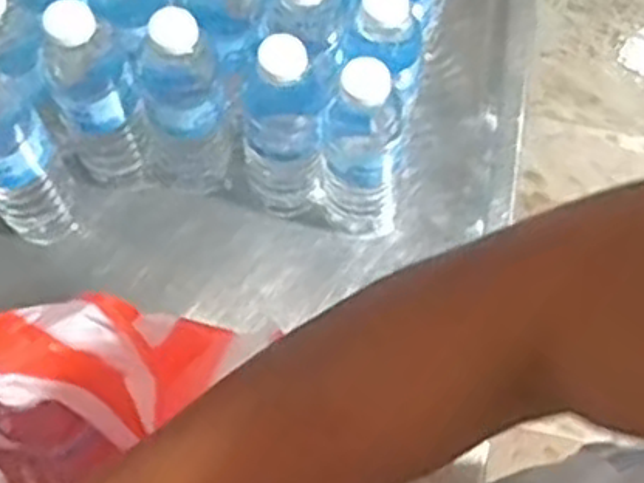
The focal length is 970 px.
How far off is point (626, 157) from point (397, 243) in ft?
3.544

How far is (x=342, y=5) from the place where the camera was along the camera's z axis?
28.75 inches

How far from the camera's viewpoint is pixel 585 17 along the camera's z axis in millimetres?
1848

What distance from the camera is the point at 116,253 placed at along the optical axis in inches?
32.42

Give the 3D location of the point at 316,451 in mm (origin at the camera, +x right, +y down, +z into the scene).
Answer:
(-2, 83, 391)

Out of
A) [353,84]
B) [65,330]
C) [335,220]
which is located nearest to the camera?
[65,330]

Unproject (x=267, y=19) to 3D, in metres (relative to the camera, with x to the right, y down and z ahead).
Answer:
(-0.040, -0.164, 0.707)

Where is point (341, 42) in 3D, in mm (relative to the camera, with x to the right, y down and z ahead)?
(14, -146, 702)

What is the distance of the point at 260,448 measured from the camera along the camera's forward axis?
1.299 feet

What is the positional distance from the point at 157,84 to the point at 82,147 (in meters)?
0.109

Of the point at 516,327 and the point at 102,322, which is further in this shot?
the point at 102,322

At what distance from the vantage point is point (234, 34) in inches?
27.58

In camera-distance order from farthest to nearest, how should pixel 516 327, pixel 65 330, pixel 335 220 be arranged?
1. pixel 335 220
2. pixel 65 330
3. pixel 516 327

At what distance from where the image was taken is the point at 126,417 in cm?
54.3

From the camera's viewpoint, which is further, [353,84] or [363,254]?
[363,254]

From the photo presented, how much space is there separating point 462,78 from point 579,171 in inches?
37.77

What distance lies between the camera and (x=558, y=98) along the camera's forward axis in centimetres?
179.3

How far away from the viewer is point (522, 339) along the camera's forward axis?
36.1 cm

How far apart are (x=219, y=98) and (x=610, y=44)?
1.320m

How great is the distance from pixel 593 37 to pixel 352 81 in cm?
134.8

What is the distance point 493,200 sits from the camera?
0.804 metres

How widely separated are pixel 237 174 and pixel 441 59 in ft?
0.734

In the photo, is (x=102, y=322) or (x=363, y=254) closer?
(x=102, y=322)
